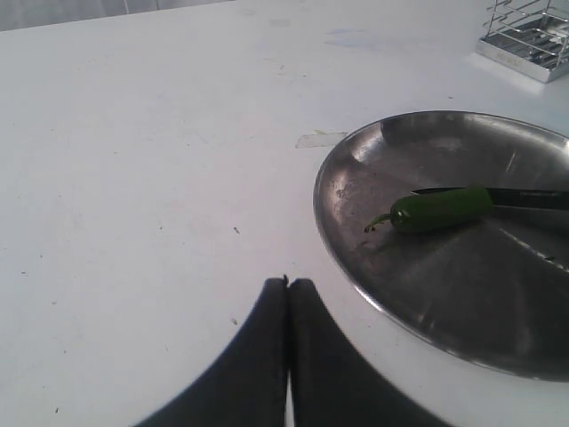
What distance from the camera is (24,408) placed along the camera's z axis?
21.3 centimetres

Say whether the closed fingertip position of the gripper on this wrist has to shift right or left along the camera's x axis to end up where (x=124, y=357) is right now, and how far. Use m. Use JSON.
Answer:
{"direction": "left", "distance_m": 0.086}

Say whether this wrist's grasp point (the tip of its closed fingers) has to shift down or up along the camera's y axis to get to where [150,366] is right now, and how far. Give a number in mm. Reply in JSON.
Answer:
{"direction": "down", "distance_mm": 58}

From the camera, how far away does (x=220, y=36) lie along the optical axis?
1.924 feet

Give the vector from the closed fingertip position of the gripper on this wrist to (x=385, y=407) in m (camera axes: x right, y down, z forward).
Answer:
(0.013, -0.001, -0.056)

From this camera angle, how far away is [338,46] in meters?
0.558

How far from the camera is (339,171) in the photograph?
0.350 meters

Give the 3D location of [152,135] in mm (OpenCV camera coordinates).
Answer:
(-118, -53, 398)

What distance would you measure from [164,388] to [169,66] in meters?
0.388

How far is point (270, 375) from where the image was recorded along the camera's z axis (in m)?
0.073

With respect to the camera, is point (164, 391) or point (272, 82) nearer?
point (164, 391)

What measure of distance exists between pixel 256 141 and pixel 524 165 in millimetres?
223

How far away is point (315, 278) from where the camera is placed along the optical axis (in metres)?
0.273

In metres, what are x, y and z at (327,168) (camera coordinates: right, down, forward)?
(0.036, -0.020, 0.349)

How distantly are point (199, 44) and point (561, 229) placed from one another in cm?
45.1

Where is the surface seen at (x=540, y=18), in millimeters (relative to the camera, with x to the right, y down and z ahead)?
(353, -240, 604)

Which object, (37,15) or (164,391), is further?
(37,15)

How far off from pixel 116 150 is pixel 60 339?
0.182 meters

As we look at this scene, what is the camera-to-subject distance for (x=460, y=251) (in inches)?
11.47

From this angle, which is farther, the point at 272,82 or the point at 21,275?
the point at 272,82

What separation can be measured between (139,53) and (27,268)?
0.339 meters

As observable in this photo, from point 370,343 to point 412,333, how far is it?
2.4 cm

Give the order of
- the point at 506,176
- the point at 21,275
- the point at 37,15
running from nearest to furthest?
the point at 21,275 → the point at 506,176 → the point at 37,15

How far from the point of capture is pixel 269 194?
0.334m

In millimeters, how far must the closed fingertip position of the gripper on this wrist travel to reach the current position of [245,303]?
145

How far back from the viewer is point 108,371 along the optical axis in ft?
0.746

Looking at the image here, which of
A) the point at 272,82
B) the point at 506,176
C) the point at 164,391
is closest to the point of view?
the point at 164,391
